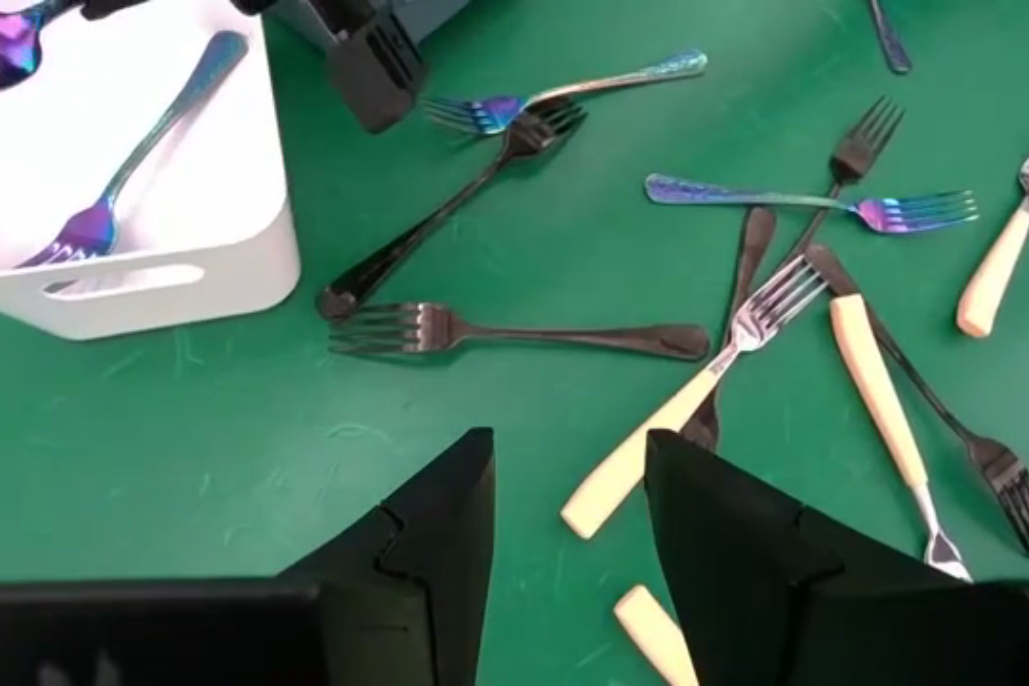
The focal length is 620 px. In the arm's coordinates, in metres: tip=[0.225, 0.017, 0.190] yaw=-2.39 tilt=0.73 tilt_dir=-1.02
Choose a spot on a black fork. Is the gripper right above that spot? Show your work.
Black fork: pixel (509, 336)
Going straight down, the gripper lands at: (467, 536)
Error right in the image ~ 0.019 m
Error up in the image ~ 0.103 m
Image right, in the arm's axes = (cos(yaw), sin(yaw)) = (cos(-2.39), sin(-2.39)) = (-0.731, -0.683)
Image up, in the arm's axes = (-sin(yaw), cos(yaw)) = (0.683, -0.731)
Move = error right * image right + error up * image up = 0.019 * (-0.731, -0.683) + 0.103 * (0.683, -0.731) = (0.056, -0.088) m
New position = tip + move = (0.225, 0.017) + (0.056, -0.088) = (0.281, -0.071) m
Distance to move = sqrt(0.056**2 + (-0.088)**2) = 0.104 m
Lined up (within 0.02 m)? 0.104 >= 0.02, so no
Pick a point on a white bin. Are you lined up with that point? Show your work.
White bin: pixel (90, 229)
Going straight down, the gripper lands at: (467, 536)
Error right in the image ~ -0.183 m
Error up in the image ~ 0.132 m
Image right, in the arm's axes = (cos(yaw), sin(yaw)) = (cos(-2.39), sin(-2.39)) = (-0.731, -0.683)
Image up, in the arm's axes = (-sin(yaw), cos(yaw)) = (0.683, -0.731)
Move = error right * image right + error up * image up = -0.183 * (-0.731, -0.683) + 0.132 * (0.683, -0.731) = (0.224, 0.028) m
New position = tip + move = (0.225, 0.017) + (0.224, 0.028) = (0.449, 0.045) m
Distance to move = sqrt(0.224**2 + 0.028**2) = 0.226 m
Lined up (within 0.02 m)? 0.226 >= 0.02, so no
